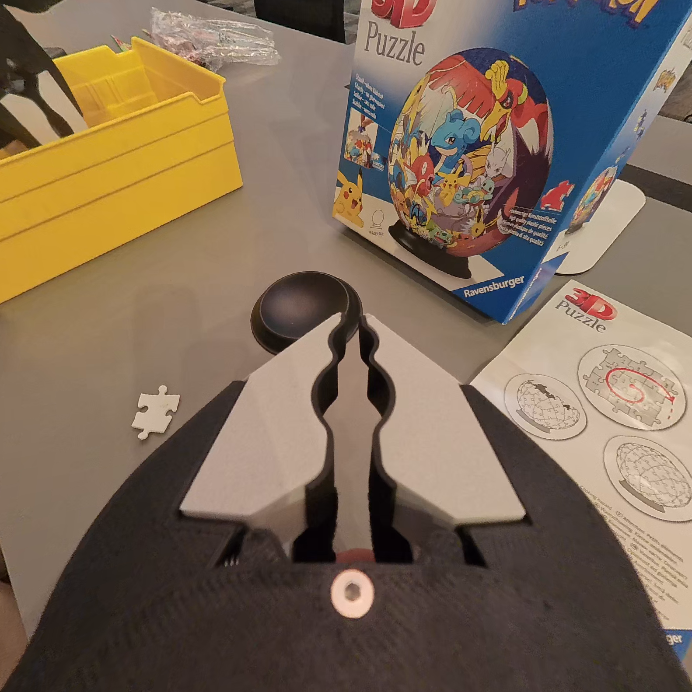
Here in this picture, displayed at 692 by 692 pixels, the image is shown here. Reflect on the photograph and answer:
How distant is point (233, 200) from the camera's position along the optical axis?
39.9 centimetres

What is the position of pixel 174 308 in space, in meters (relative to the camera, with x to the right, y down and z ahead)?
(-0.148, -0.032, 0.307)

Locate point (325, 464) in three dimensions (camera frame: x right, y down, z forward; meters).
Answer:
(-0.004, 0.025, 0.073)

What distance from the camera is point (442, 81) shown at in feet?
0.737

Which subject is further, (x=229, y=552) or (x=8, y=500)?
(x=8, y=500)

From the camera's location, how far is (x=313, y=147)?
0.457m

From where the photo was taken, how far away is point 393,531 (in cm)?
19.3

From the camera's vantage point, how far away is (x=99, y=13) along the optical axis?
977 mm

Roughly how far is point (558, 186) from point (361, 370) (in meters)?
0.164

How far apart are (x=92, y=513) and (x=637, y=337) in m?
0.383

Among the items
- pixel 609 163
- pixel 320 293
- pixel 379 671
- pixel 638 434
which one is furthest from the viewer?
pixel 320 293

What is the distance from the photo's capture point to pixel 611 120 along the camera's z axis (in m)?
0.173

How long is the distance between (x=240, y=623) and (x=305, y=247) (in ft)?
1.070

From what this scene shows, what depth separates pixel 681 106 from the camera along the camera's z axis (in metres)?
1.838

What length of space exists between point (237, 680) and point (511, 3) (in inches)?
11.00

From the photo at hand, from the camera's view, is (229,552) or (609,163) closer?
(229,552)

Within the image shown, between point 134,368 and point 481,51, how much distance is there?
0.311 meters

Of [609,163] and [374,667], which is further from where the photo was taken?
[609,163]

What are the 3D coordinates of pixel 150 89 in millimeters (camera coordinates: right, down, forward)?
(-247, -323, 457)

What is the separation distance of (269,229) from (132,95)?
283 mm

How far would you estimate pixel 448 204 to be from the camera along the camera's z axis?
251 mm

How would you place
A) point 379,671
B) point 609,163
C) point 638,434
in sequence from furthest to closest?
1. point 638,434
2. point 609,163
3. point 379,671

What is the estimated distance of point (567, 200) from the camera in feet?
0.647
